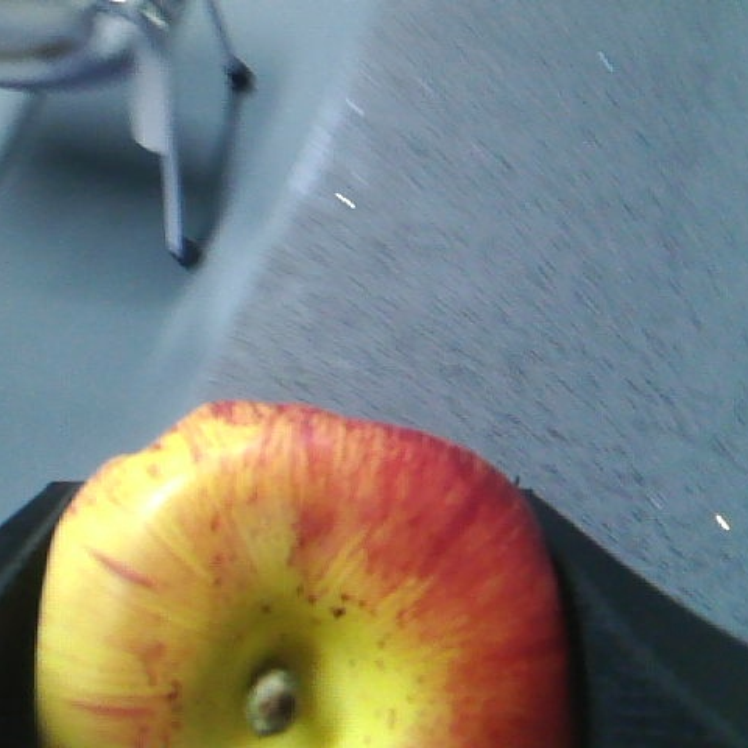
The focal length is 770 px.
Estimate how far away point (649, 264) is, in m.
0.470
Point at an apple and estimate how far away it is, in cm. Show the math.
Location: (290, 575)
Edge pixels: (45, 575), (552, 575)
Size in pixels = 552 - 45 = 507 px
Physical size ≈ 5.8 cm
Depth = focal length × physical size / size in pixels = 770 × 5.8 / 507 = 8.8 cm
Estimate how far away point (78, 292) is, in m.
1.536
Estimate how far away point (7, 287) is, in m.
1.558
